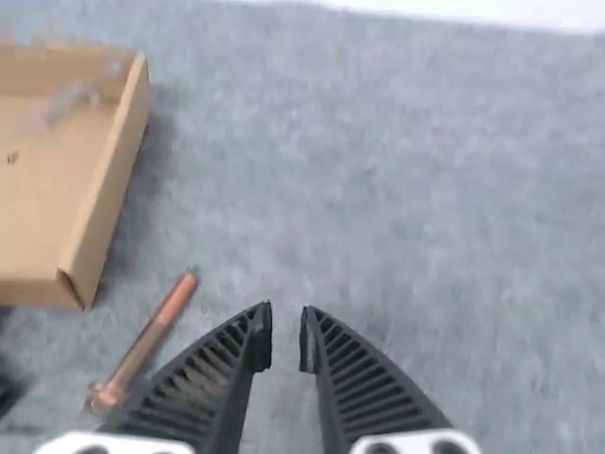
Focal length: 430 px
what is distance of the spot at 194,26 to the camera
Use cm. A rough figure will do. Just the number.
35
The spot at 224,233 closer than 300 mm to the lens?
Yes
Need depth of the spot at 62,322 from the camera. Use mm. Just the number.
204
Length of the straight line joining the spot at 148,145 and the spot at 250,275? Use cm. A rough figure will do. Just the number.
11
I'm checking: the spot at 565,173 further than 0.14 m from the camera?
Yes
